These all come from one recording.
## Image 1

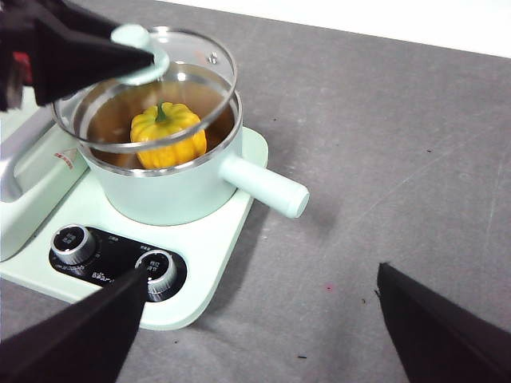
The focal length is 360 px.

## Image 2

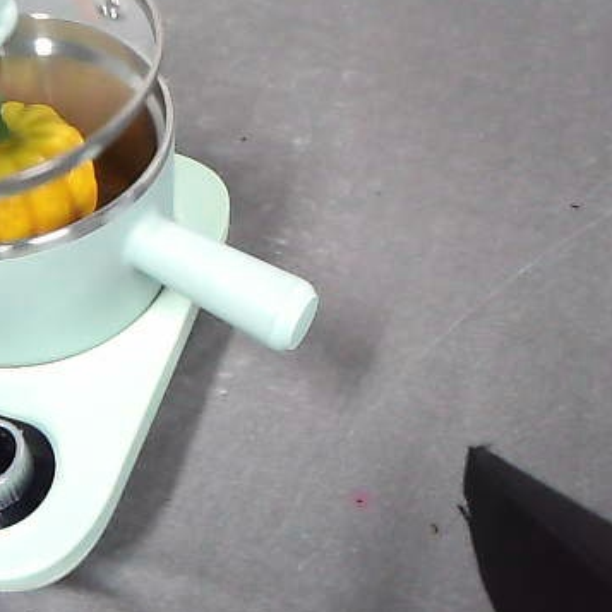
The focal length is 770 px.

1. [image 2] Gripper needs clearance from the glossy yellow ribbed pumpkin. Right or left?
Right
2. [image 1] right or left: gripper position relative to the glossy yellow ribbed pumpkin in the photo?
Right
